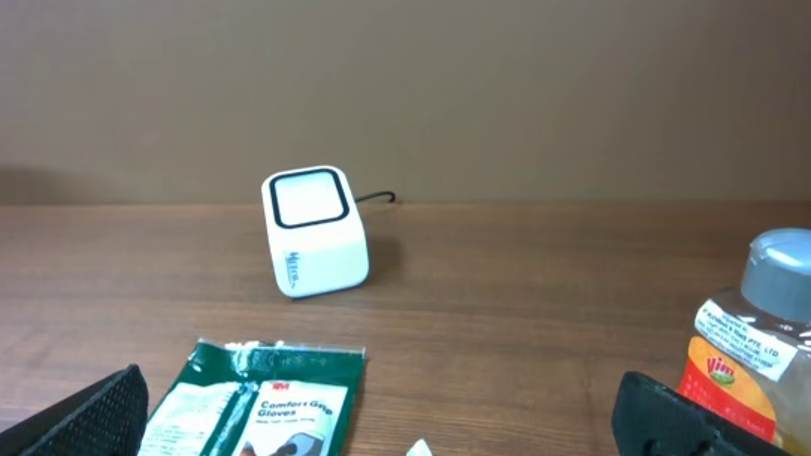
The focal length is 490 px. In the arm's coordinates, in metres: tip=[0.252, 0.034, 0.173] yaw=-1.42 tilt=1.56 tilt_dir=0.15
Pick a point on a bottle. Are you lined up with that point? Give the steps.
Bottle: pixel (772, 346)
Where the gripper would land if lowered vertically: below the picture
Gap right in the picture: about 0.160 m
Gap up in the picture: about 0.090 m
Picture right, in the arm's axes = (cos(yaw), sin(yaw)) = (cos(-1.42), sin(-1.42)) = (0.150, -0.989)
Picture up, in the arm's axes = (-sin(yaw), cos(yaw)) = (0.989, 0.150)
Move = gap right * picture right + gap up * picture up = 0.160 * (0.150, -0.989) + 0.090 * (0.989, 0.150) = (0.113, -0.145) m
Goal = tip + move = (0.252, 0.034) + (0.113, -0.145) = (0.365, -0.111) m
Distance to move = sqrt(0.113^2 + (-0.145)^2) = 0.184 m
Lined up (within 0.02 m)? 0.184 >= 0.02, so no
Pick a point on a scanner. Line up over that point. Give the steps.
Scanner: pixel (314, 230)
Where the gripper would land if lowered vertically: below the picture
Gap right in the picture: about -0.073 m
Gap up in the picture: about 0.330 m
Picture right, in the arm's axes = (cos(yaw), sin(yaw)) = (cos(-1.42), sin(-1.42)) = (0.150, -0.989)
Picture up, in the arm's axes = (-sin(yaw), cos(yaw)) = (0.989, 0.150)
Move = gap right * picture right + gap up * picture up = -0.073 * (0.150, -0.989) + 0.330 * (0.989, 0.150) = (0.315, 0.122) m
Goal = tip + move = (0.252, 0.034) + (0.315, 0.122) = (0.567, 0.156) m
Distance to move = sqrt(0.315^2 + 0.122^2) = 0.338 m
Already lined up (within 0.02 m)? 0.338 >= 0.02, so no
